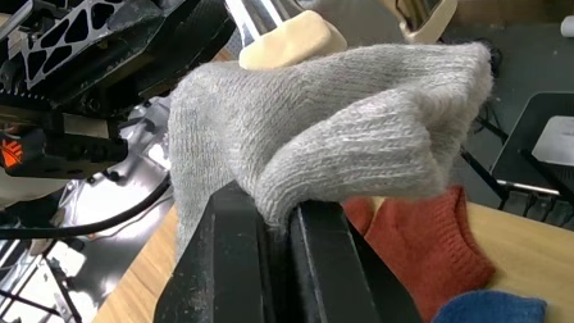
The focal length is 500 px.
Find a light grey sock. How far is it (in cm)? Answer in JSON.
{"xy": [361, 121], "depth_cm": 7.5}
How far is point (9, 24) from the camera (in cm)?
17.2
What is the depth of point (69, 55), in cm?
14.3
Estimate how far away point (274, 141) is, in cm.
8.3
